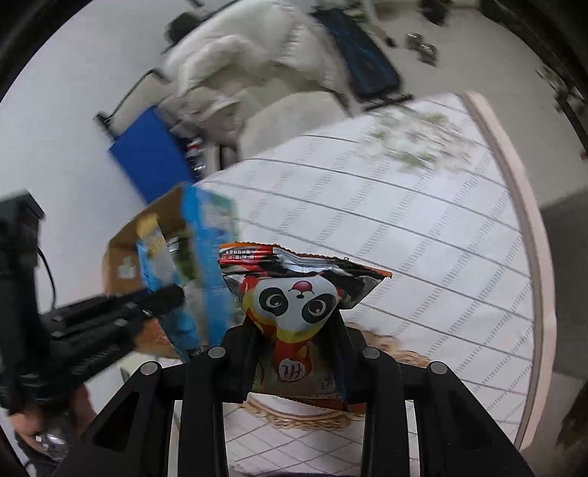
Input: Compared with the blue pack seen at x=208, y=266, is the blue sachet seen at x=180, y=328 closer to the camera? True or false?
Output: true
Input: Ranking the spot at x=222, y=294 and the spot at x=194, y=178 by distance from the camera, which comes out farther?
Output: the spot at x=194, y=178
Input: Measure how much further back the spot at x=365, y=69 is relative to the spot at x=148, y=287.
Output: about 80.9 cm
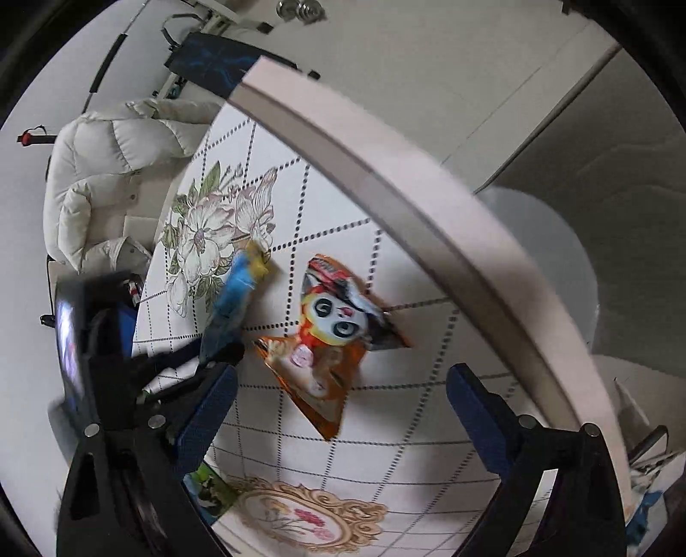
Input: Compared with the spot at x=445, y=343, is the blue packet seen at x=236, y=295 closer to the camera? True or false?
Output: false
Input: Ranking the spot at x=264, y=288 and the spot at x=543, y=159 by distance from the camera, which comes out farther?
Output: the spot at x=543, y=159
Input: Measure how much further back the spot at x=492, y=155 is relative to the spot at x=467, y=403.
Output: about 54.9 cm
